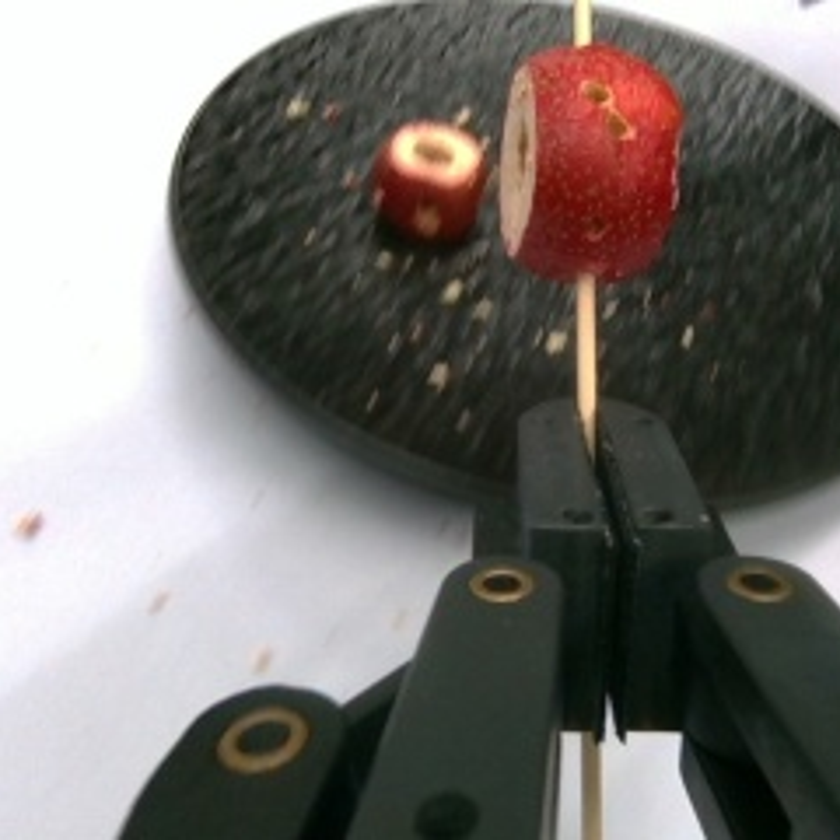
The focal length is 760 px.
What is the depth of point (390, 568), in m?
0.158
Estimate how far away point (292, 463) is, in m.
0.169
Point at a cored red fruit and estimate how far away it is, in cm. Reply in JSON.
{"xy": [428, 166], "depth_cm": 19.2}
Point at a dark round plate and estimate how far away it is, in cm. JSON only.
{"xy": [771, 341], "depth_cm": 19.7}
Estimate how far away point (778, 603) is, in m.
0.062
